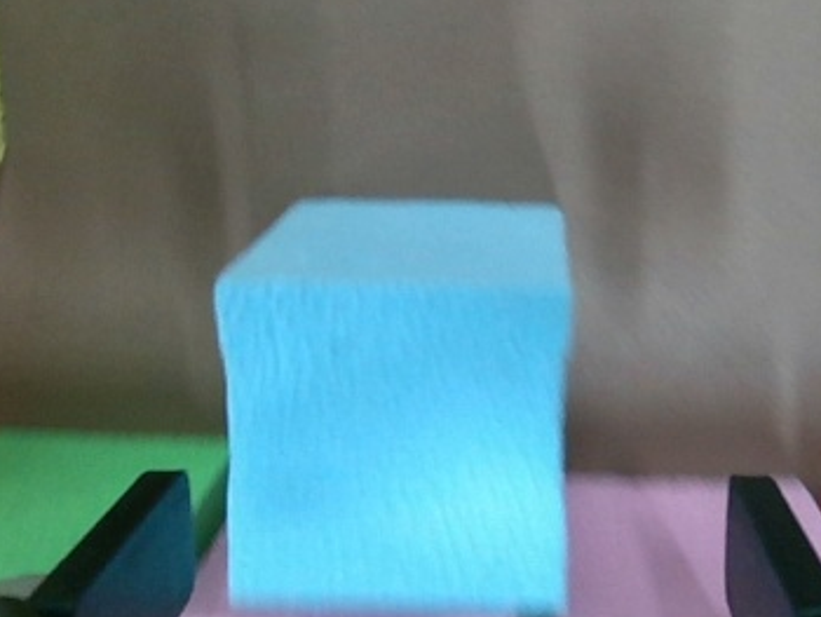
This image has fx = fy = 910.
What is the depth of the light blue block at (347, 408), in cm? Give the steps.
Actual span ≈ 5.4 cm
Opposite edges: (226, 406), (564, 412)
Span in pixels = √((564 - 226)² + (412 - 406)²) = 338 px
Depth = focal length · actual span / span in pixels = 910 · 5.4 / 338 = 14.5 cm
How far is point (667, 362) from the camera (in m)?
0.210
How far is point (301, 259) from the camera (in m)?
0.156
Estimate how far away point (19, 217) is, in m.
0.207
